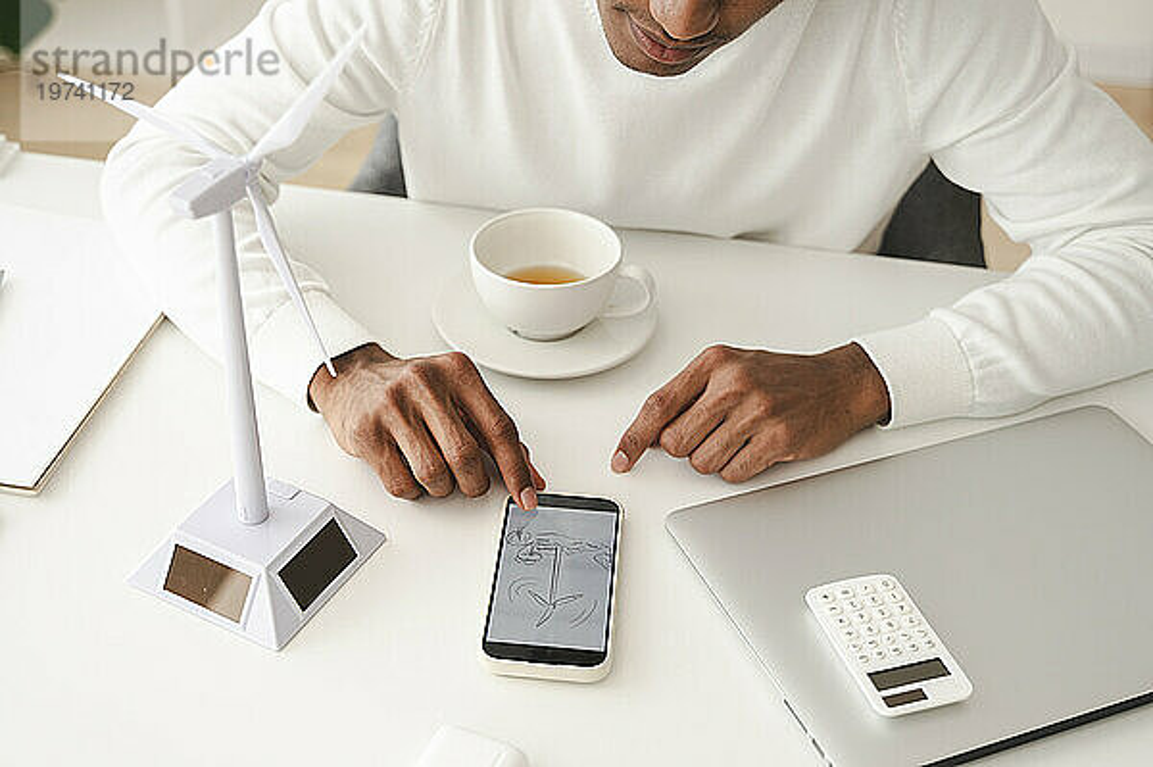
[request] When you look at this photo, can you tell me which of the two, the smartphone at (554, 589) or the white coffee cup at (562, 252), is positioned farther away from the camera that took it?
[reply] The white coffee cup
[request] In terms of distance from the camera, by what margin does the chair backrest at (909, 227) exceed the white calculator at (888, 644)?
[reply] 0.59 m
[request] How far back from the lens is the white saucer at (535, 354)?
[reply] 1.35 m
